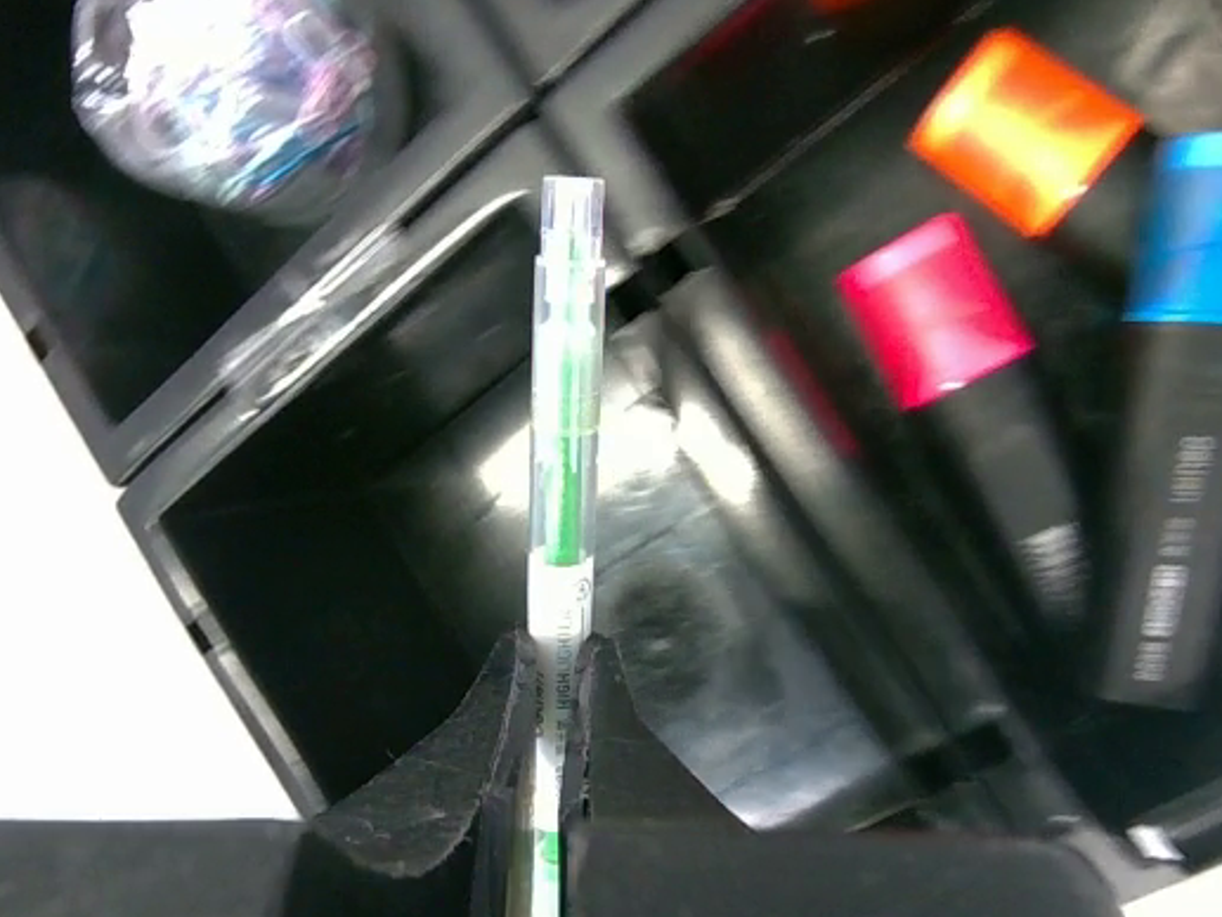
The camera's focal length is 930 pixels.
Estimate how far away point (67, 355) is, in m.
0.192
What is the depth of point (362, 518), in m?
0.249
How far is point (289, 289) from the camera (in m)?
0.171
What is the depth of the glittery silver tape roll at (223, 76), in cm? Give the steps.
Real size ≈ 6.8 cm
Edge pixels: (72, 102), (374, 102)
Apparent size = 374 − 72 = 302 px
Distance from the camera = focal length × real size / apparent size = 930 × 6.8 / 302 = 20.9 cm
